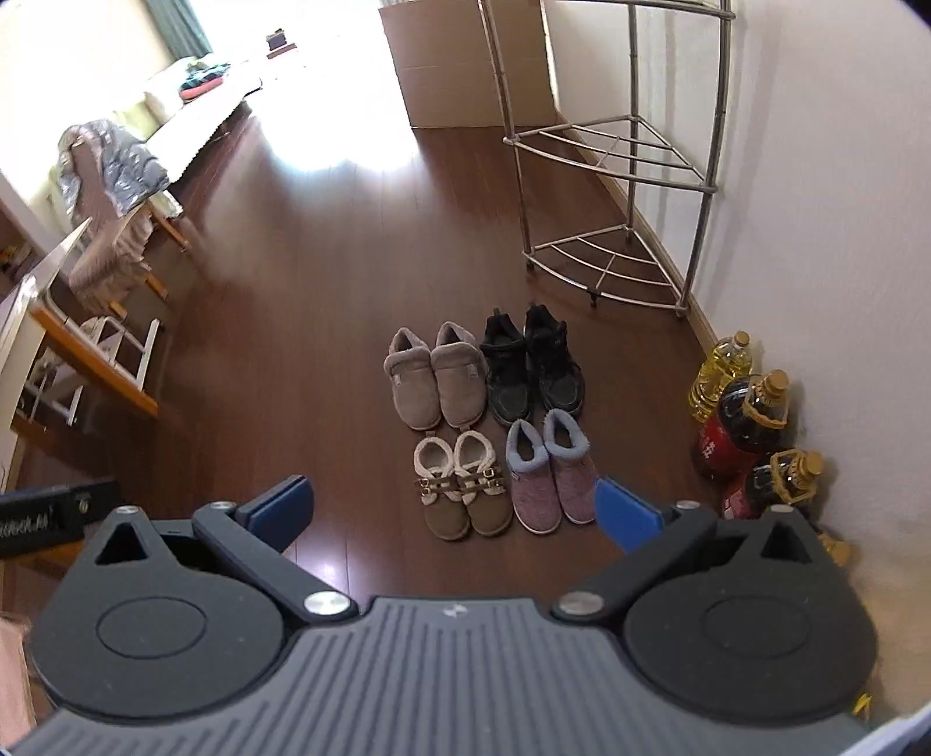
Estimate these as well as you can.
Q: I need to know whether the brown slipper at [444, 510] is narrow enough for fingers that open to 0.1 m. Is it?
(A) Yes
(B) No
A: (A)
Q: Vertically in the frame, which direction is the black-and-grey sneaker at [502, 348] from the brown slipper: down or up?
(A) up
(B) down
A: (A)
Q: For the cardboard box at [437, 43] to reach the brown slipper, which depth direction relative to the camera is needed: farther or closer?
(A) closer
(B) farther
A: (A)
